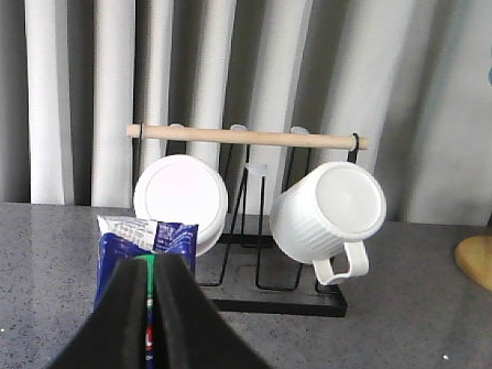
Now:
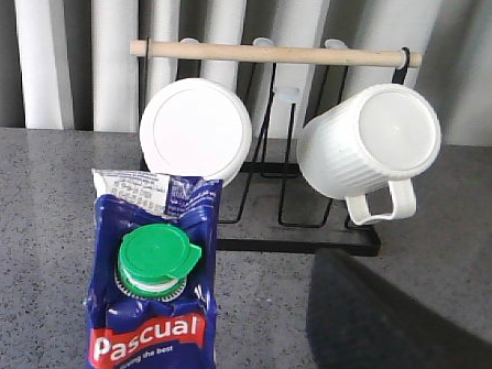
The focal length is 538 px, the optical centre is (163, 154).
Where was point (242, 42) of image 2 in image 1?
[222, 127]
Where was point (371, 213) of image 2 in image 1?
[334, 274]
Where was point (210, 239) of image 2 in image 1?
[189, 266]
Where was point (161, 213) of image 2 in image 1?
[150, 249]
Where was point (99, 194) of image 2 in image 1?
[103, 233]
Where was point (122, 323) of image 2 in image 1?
hidden
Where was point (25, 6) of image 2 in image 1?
[38, 97]
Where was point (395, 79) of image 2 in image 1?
[349, 159]
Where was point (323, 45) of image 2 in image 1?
[289, 131]
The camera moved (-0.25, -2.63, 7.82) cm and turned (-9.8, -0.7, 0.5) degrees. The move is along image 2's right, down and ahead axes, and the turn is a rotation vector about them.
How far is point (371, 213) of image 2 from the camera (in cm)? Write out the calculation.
In image 1: (334, 274)
Lens distortion: small
Without the rotation = (334, 274) rotated by (9.8, 0.7, -0.5) degrees = (338, 179)
Parallax in y = 179 − 213 = -34 px
Pixels from centre = 179 − 154 = 25 px
Depth = (focal length × move down − pixels from centre × move ahead) ÷ parallax = (538 × (-2.63) − 25 × 7.82) ÷ (-34) = (-1414.94 − 195.5) ÷ (-34) = -1610.44 ÷ (-34) = 47.4 cm
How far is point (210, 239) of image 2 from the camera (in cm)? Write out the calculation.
In image 1: (189, 266)
Lens distortion: small
Without the rotation = (189, 266) rotated by (9.8, 0.7, -0.5) degrees = (196, 172)
Parallax in y = 172 − 239 = -67 px
Pixels from centre = 172 − 154 = 18 px
Depth = (focal length × move down − pixels from centre × move ahead) ÷ parallax = (538 × (-2.63) − 18 × 7.82) ÷ (-67) = (-1414.94 − 140.76) ÷ (-67) = -1555.7 ÷ (-67) = 23.2 cm
